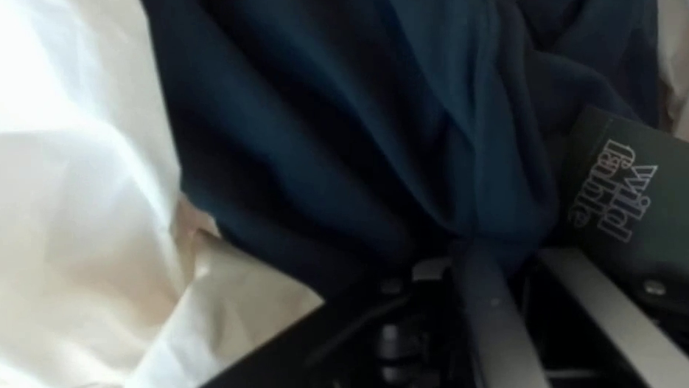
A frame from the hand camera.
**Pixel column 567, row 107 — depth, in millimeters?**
139 mm

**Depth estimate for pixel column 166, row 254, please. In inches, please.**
5.8 in

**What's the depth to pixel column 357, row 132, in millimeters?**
144 mm

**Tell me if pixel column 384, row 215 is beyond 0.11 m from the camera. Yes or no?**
yes

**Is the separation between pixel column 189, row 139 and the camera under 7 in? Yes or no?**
yes

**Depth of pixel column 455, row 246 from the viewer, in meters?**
0.133 m

